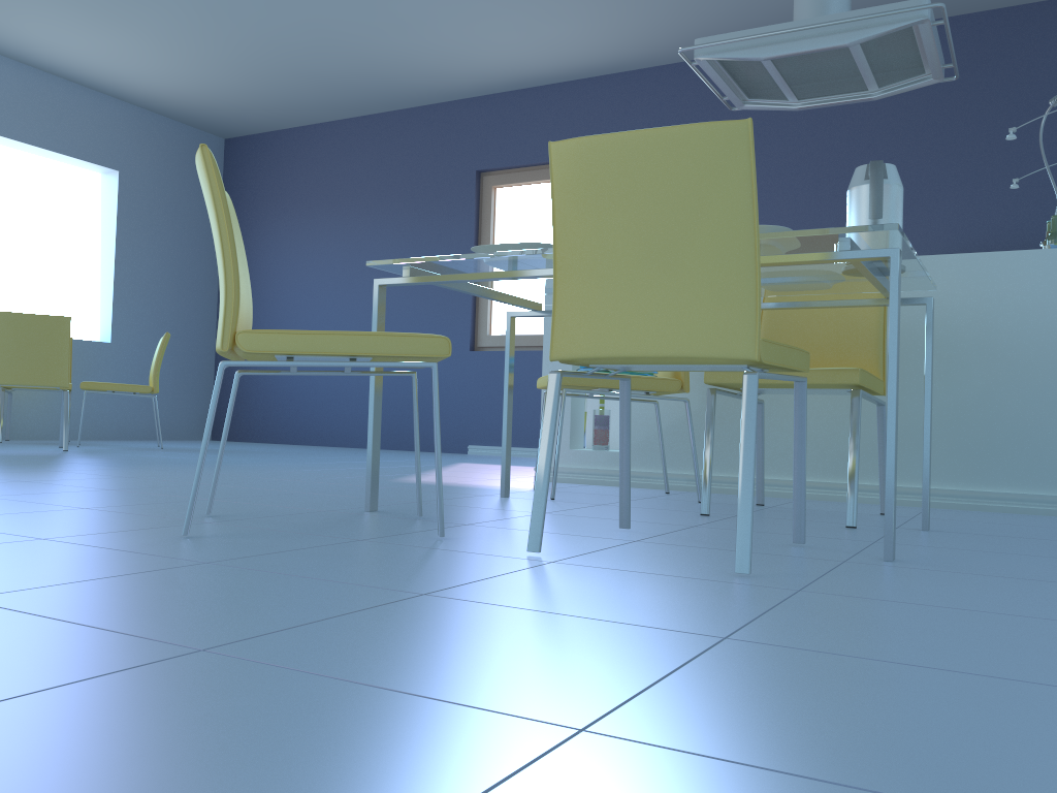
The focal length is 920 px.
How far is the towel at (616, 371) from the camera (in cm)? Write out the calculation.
Opposite edges: (577, 369), (656, 375)
Physical size ≈ 25.2 cm
Apparent size = √((656 - 577)² + (375 - 369)²) = 79 px
Distance from the camera = focal length · physical size / apparent size = 920 · 25.2 / 79 = 293.5 cm
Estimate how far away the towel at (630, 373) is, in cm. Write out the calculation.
Opposite edges: (596, 371), (657, 374)
Physical size ≈ 19.3 cm
Apparent size = √((657 - 596)² + (374 - 371)²) = 61 px
Distance from the camera = focal length · physical size / apparent size = 920 · 19.3 / 61 = 291.1 cm
